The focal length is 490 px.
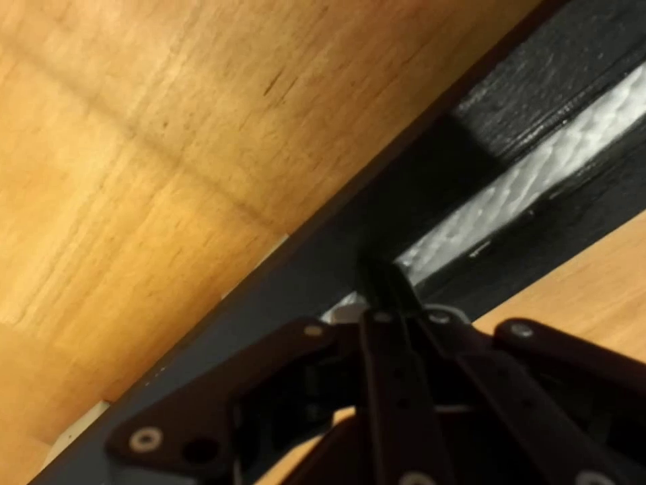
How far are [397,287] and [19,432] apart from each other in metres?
0.301

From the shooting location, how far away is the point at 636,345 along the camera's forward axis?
0.843 feet

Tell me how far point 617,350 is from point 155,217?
0.238m

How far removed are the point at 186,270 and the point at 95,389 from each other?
0.370 feet

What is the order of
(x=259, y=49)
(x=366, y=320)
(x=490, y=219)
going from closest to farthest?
(x=366, y=320), (x=490, y=219), (x=259, y=49)

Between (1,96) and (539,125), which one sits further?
(1,96)

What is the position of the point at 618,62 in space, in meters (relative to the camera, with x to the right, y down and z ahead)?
(0.075, -0.046, 0.130)

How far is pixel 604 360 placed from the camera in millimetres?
112

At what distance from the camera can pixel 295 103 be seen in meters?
0.194

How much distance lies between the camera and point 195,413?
90 millimetres

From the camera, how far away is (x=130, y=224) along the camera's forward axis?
226 millimetres

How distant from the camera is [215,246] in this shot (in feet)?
0.760

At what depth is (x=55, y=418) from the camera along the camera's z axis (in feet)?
1.003

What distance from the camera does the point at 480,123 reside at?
0.140 m

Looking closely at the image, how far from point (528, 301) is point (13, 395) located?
0.302 meters

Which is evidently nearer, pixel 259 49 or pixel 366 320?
pixel 366 320

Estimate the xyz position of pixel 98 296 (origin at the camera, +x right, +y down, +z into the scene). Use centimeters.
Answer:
(-11.7, 2.8, 25.1)
